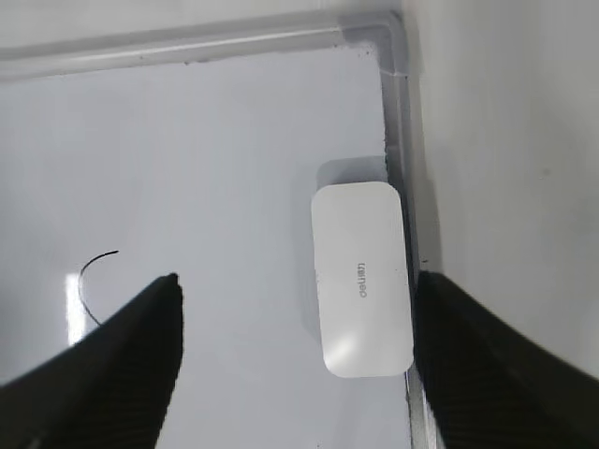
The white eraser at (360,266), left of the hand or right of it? Relative to the gripper, the white eraser at (360,266) is on the right.
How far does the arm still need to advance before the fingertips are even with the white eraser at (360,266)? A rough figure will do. The white eraser at (360,266) lies ahead of the gripper tips, along the gripper axis, by 17 cm.
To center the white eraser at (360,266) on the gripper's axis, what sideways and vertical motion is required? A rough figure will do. The in-plane displacement from the gripper axis to the white eraser at (360,266) amounts to 5 cm to the right and 9 cm down.
